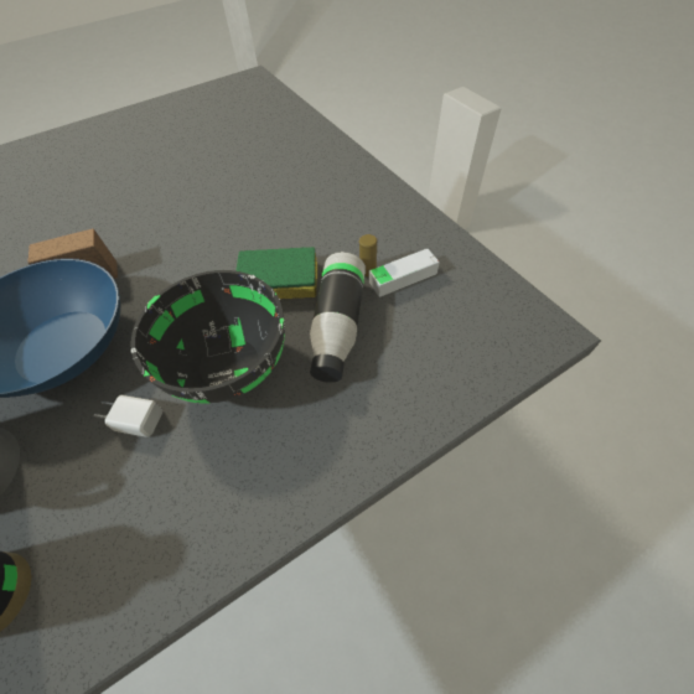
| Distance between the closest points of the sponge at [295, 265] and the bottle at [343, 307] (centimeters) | 0.7 |
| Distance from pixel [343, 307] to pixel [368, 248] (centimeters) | 8.3 |
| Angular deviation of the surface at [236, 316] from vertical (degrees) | 40 |
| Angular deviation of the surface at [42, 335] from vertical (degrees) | 90 |
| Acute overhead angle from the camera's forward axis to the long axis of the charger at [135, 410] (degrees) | 76 |
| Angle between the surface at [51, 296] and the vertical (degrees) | 46 |
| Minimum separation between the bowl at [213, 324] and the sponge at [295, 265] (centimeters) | 2.7 |
